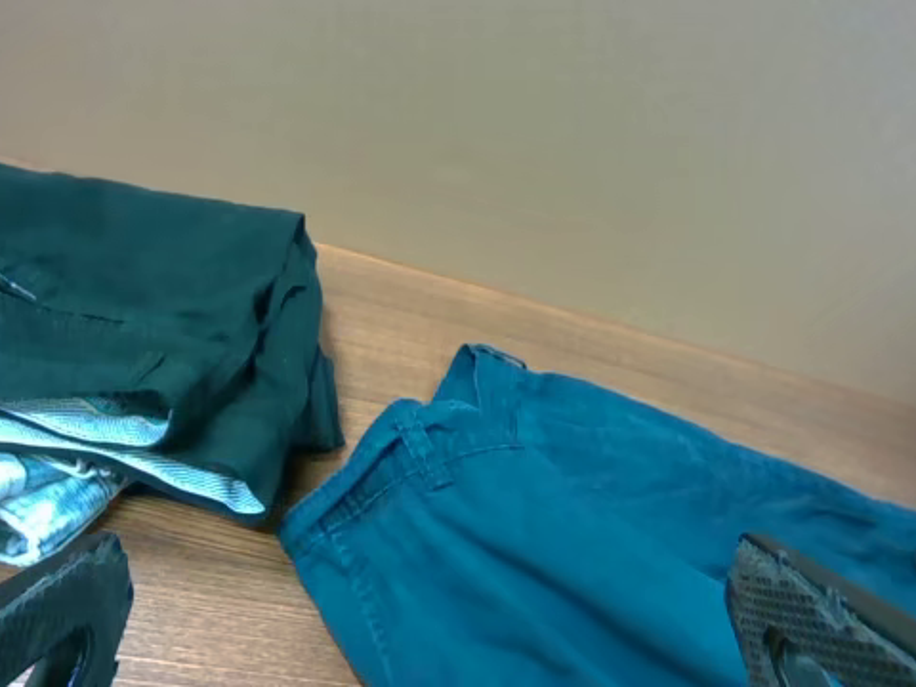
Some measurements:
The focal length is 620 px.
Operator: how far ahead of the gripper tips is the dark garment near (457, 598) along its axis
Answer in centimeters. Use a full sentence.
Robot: The remaining forward travel before the fingers are even with the dark garment near (457, 598) is 14.3 centimeters.
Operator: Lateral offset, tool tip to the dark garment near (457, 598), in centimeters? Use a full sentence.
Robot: Measured left/right from the fingertips, the dark garment near (457, 598) sits 1.2 centimeters to the right.
